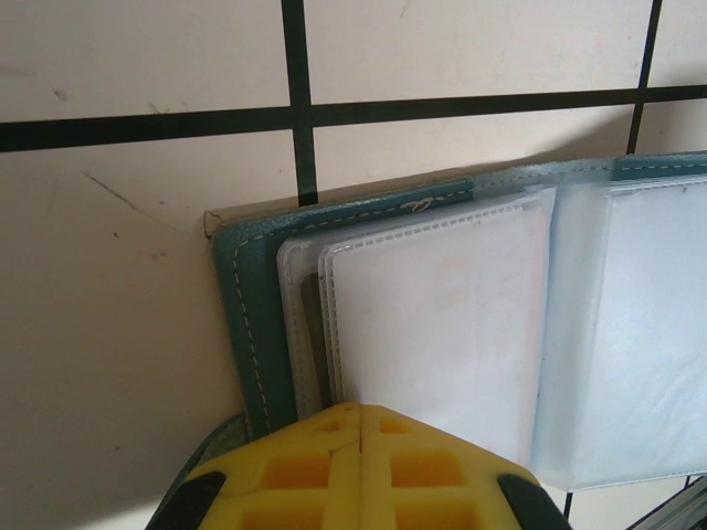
How far is the point at (325, 35) located from the point at (481, 190)? Use millimetres. Number only.
=> 47
For this image, determine the depth of the point at (663, 338). Use millimetres. Number only.
=> 119
Is the distance from the camera to the point at (118, 223) greater than the distance to the point at (481, 190)?
=> No
I want to know how far the point at (633, 479) is from the camera. Use millimetres. Number only.
=> 136
How far apart are the point at (663, 338) and the point at (118, 223) in real space, point to point? Use millimetres. Number only.
=> 135
Estimate depth: the point at (329, 221). Use millimetres. Number only.
=> 84
